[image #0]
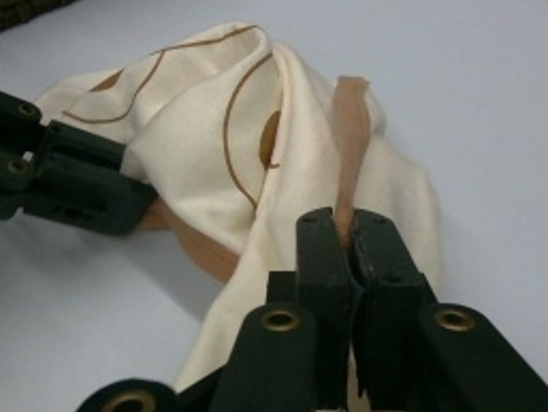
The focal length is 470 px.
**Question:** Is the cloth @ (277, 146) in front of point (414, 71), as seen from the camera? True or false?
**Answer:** true

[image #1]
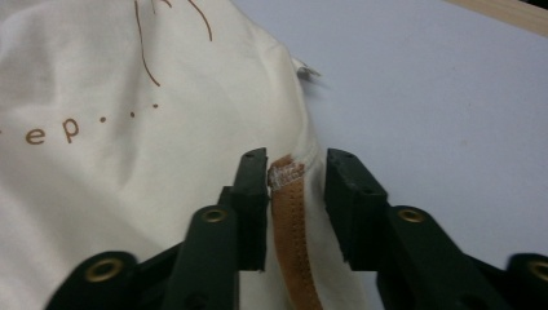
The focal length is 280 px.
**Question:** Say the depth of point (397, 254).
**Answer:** 61 mm from the camera.

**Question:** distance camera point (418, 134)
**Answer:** I'd estimate 147 mm.

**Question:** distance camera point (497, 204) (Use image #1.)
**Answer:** I'd say 131 mm.

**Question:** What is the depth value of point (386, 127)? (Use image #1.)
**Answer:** It's 148 mm away.

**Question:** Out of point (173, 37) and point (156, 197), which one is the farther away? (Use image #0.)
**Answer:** Point (173, 37) is the farther one.

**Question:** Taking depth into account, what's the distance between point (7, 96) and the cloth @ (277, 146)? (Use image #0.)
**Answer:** It comes to 94 mm.

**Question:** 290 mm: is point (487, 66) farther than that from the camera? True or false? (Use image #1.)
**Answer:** false

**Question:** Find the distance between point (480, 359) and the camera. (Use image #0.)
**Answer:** It's roughly 61 mm from the lens.

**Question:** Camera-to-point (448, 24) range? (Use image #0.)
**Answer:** Depth: 266 mm.

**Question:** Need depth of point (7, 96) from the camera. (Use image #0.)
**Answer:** I'd estimate 160 mm.

